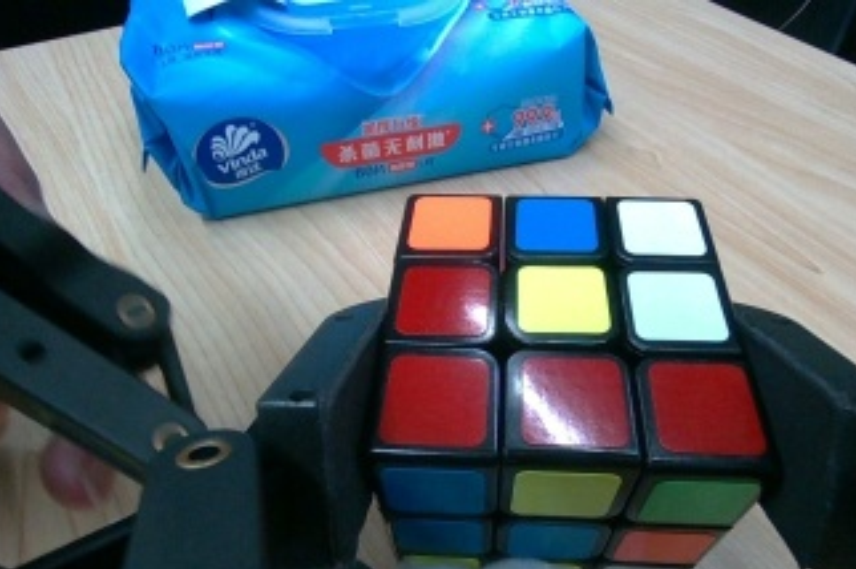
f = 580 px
How wide should I open the fingers to get around the multicoloured black-framed puzzle cube? Measure in inches. Round it.

2 inches.

